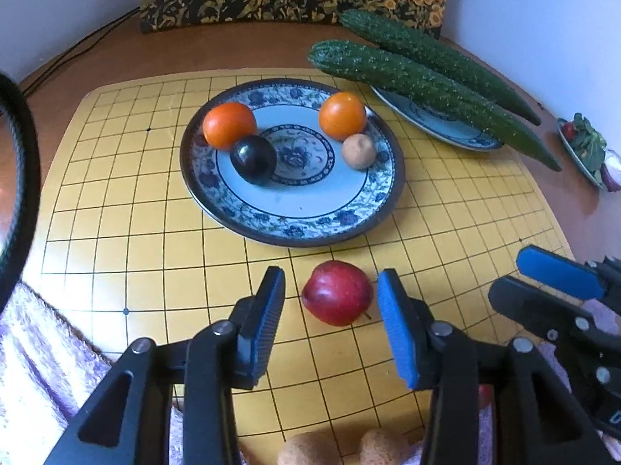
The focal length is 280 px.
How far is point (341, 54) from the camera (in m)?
0.201
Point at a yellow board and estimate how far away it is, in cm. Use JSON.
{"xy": [136, 220], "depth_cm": 13.7}
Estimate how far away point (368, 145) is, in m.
0.175
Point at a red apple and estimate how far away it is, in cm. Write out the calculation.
Position in the image: (337, 298)
Edges: (309, 277), (367, 310)
Apparent size = sqrt((367 - 309)^2 + (310 - 277)^2) = 67 px
Physical size ≈ 3.0 cm
Depth = focal length * physical size / apparent size = 280 * 3.0 / 67 = 12.5 cm
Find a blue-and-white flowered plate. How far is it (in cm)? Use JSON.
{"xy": [296, 220], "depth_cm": 15.7}
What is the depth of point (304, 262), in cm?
14.9
